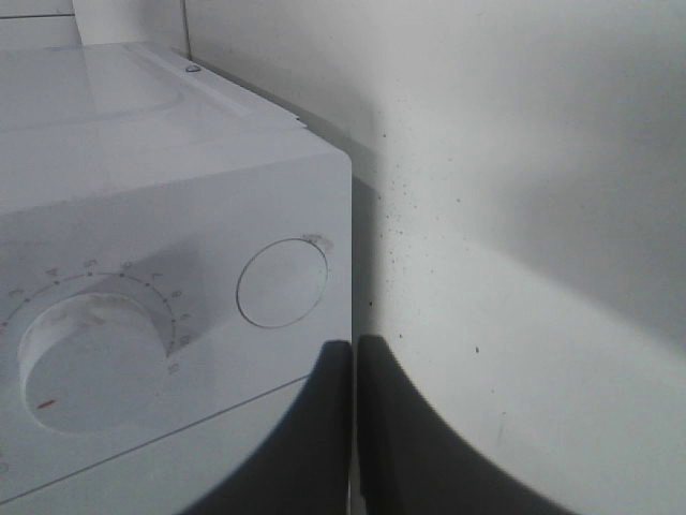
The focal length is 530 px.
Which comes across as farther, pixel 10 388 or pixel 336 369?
pixel 10 388

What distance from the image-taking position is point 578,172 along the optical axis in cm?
12.9

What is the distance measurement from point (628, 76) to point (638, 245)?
3.6cm

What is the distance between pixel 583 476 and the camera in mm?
142

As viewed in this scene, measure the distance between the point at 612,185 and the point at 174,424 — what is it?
154mm

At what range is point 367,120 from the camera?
200 millimetres

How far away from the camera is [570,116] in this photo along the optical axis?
128 millimetres

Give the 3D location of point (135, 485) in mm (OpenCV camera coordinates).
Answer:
(-72, 86, 189)

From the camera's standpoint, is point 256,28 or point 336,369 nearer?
point 336,369

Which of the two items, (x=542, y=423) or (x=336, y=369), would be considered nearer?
(x=336, y=369)

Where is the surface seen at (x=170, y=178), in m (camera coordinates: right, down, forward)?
(-0.049, -0.017, 0.154)

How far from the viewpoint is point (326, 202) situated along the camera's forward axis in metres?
0.180

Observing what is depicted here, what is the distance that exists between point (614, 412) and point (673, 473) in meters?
0.017

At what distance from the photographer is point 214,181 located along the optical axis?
15.8 cm

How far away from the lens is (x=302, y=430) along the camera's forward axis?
3.15 inches

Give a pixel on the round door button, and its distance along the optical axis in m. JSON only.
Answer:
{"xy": [281, 281], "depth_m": 0.183}

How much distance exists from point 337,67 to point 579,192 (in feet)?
0.384

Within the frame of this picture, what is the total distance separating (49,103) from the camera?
20.6 cm
